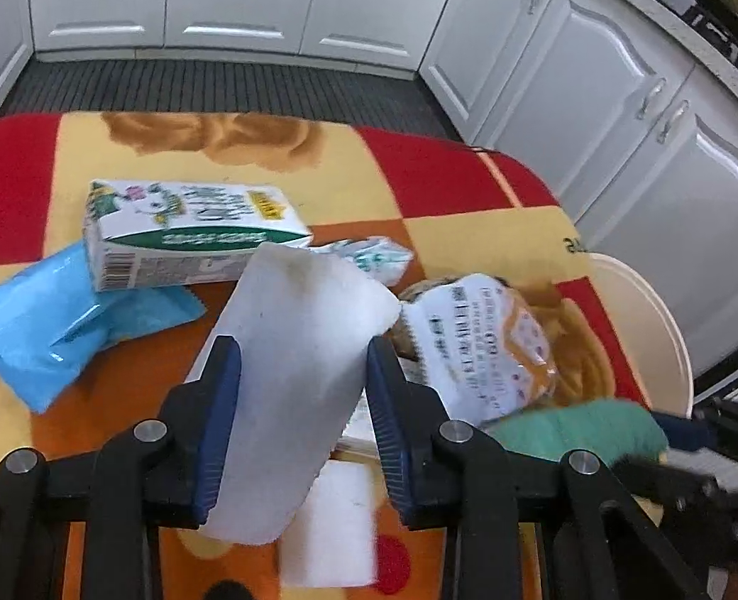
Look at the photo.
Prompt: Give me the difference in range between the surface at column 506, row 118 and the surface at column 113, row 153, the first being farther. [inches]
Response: about 33.1in

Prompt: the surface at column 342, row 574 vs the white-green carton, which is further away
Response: the white-green carton

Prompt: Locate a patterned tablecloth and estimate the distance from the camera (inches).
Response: column 450, row 180, 14.8in

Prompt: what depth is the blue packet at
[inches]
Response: about 6.7in

